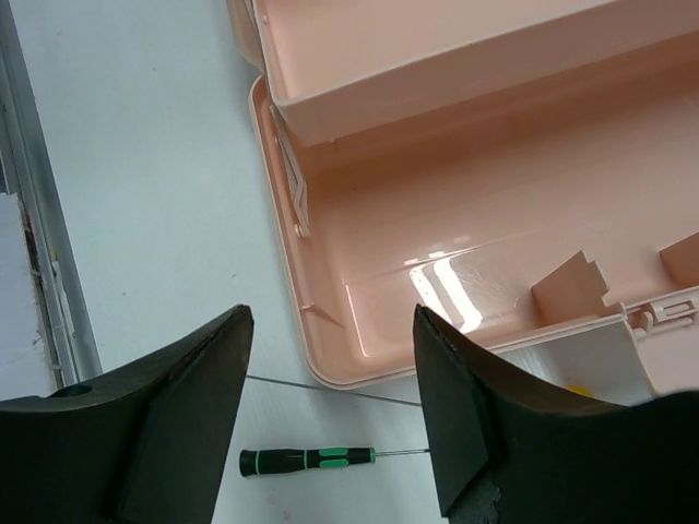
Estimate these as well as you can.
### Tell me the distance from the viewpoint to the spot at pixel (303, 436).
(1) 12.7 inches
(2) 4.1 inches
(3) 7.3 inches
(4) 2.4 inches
1

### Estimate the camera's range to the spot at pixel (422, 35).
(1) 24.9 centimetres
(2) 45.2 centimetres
1

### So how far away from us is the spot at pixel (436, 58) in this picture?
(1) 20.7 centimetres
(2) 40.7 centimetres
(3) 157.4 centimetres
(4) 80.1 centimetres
1

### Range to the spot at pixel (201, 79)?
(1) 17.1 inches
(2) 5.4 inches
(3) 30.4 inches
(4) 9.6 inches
1

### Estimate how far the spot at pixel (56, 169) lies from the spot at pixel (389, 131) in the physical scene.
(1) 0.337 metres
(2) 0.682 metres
1

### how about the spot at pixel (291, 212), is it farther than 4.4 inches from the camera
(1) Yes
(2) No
1

